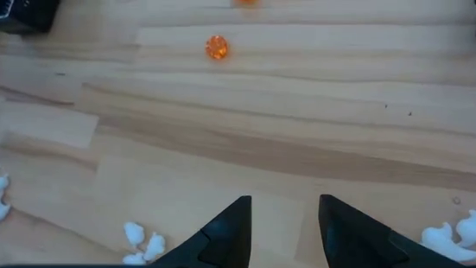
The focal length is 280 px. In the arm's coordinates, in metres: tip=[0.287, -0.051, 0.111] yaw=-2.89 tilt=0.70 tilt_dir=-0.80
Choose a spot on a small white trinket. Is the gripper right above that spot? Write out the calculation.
Small white trinket: at (156, 245)
Where the gripper would land: (335, 214)
Offset right in the image ≈ -0.160 m
Offset up in the image ≈ -0.026 m
Image right, in the arm's axes = (cos(yaw), sin(yaw)) = (cos(-2.89), sin(-2.89)) = (-0.969, -0.249)
Image up, in the arm's axes = (-sin(yaw), cos(yaw)) = (0.249, -0.969)
Move = offset right × image right + offset up × image up = -0.160 × (-0.969, -0.249) + (-0.026) × (0.249, -0.969) = (0.149, 0.065) m
New position = tip + move = (0.287, -0.051) + (0.149, 0.065) = (0.436, 0.014) m
Length of the move = √(0.149² + 0.065²) = 0.163 m
Lined up (within 0.02 m)? 0.163 ≥ 0.02, so no
